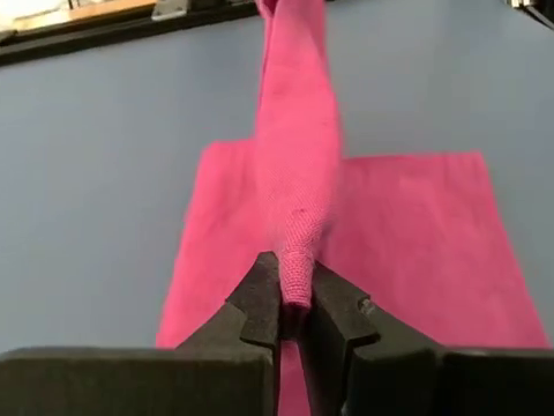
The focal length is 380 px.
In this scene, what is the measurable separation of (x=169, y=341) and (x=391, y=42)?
0.413 m

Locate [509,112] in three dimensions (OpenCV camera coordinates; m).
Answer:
(0.205, -0.084, 0.344)

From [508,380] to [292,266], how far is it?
57 millimetres

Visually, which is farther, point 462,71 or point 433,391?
point 462,71

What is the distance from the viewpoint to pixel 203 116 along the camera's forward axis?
0.399 m

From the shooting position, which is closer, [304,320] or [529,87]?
[304,320]

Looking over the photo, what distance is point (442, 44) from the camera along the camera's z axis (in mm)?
436

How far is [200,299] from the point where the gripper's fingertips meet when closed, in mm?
160

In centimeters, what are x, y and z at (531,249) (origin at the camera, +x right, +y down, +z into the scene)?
(16.5, 2.7, 25.3)

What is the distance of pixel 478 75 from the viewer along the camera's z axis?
1.275 feet

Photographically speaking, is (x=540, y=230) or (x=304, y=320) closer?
(x=304, y=320)

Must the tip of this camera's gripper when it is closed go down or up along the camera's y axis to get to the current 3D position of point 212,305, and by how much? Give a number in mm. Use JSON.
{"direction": "down", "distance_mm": 46}

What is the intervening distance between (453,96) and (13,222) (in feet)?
1.421

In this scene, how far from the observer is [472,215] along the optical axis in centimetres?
27.4

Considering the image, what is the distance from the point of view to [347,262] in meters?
0.258

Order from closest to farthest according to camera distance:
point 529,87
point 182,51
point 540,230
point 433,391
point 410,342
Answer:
point 433,391, point 410,342, point 540,230, point 529,87, point 182,51

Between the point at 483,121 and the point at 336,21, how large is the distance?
26.1cm

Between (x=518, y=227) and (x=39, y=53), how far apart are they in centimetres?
65.2

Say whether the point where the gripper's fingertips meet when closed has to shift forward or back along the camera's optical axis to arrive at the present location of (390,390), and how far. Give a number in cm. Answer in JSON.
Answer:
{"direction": "back", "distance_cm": 6.3}

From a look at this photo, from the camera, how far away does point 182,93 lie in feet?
1.430

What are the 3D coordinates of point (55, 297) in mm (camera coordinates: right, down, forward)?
(-167, 68, 269)

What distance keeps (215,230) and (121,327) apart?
3.80 inches

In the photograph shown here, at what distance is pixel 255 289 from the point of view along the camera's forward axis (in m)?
0.080

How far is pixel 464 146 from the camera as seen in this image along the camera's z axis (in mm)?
323

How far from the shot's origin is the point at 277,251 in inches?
3.85

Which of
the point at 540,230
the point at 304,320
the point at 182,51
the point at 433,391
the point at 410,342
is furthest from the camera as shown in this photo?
the point at 182,51

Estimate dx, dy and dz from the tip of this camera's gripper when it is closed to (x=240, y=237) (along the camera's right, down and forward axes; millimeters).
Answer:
(-31, 2, 174)
